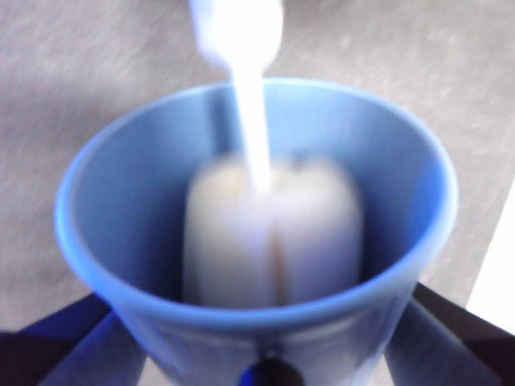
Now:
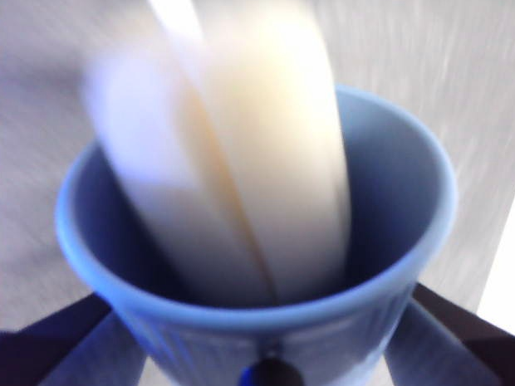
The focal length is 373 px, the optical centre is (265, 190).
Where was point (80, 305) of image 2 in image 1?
on the gripper
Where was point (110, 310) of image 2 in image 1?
on the gripper
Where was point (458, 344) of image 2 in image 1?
on the gripper
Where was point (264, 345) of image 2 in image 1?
on the gripper
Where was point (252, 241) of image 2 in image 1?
hidden
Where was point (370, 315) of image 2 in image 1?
on the gripper
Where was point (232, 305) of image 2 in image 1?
on the gripper
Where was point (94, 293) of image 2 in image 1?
on the gripper
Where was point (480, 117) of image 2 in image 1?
hidden
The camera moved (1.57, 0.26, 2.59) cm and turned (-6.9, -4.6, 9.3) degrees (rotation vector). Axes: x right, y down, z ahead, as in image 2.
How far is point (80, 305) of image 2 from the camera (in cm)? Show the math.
In image 1: it moves with the camera, so can't triangulate
Estimated depth ≈ 7.8 cm
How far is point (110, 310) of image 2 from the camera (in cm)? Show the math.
In image 1: it moves with the camera, so can't triangulate
Estimated depth ≈ 7.7 cm
